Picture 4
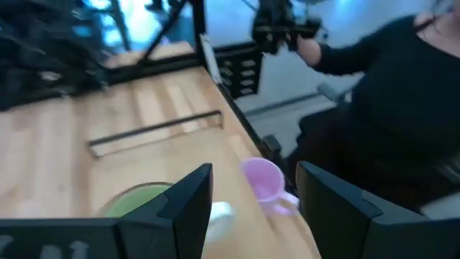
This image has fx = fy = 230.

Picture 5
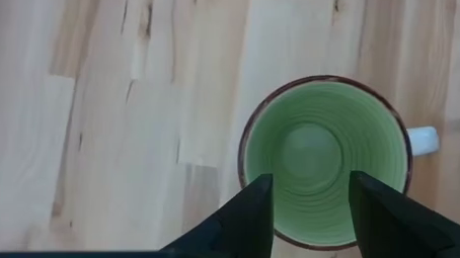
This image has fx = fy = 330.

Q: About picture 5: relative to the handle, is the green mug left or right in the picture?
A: left
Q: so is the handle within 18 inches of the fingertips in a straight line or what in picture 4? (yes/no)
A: yes
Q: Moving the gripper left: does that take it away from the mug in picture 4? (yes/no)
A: yes
